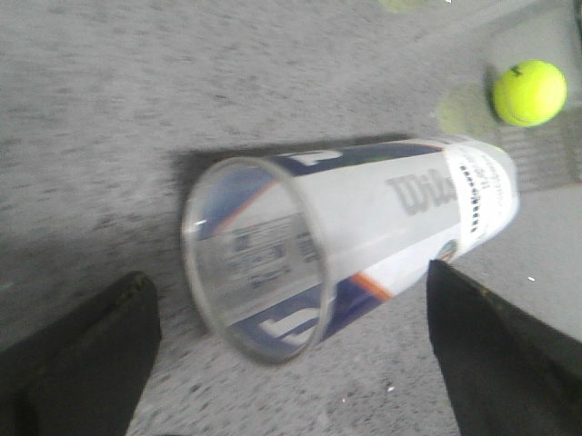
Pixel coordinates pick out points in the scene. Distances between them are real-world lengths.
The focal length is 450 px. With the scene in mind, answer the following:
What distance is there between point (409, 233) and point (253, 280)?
6.1 centimetres

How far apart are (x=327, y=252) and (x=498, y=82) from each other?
14.89 inches

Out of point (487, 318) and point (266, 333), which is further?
point (266, 333)

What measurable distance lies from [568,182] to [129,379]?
0.656 metres

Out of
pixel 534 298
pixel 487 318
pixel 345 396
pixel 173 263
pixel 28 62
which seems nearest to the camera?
pixel 487 318

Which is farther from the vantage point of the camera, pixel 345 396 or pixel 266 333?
pixel 345 396

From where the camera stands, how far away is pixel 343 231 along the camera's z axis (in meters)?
0.139

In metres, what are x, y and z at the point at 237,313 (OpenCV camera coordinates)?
(-0.020, 0.042, 0.166)

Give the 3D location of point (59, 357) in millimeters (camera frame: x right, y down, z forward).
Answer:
(-40, 27, 79)

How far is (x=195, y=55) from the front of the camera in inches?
7.39

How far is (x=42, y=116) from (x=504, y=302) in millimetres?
139

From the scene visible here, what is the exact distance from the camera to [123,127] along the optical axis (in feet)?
0.528

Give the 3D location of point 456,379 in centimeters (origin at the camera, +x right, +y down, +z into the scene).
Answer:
(3.7, 4.0, 10.1)

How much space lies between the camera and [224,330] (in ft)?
0.538

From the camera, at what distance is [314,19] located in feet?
0.816

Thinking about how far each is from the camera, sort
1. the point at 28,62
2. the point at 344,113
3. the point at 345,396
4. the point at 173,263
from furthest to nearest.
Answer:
the point at 344,113
the point at 345,396
the point at 173,263
the point at 28,62

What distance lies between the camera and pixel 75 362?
0.253 feet

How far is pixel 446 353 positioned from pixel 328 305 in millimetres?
36

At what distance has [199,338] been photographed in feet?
0.559

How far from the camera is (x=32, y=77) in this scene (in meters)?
0.142

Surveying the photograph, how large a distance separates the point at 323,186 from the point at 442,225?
0.069 meters

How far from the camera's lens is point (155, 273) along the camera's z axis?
0.162 metres
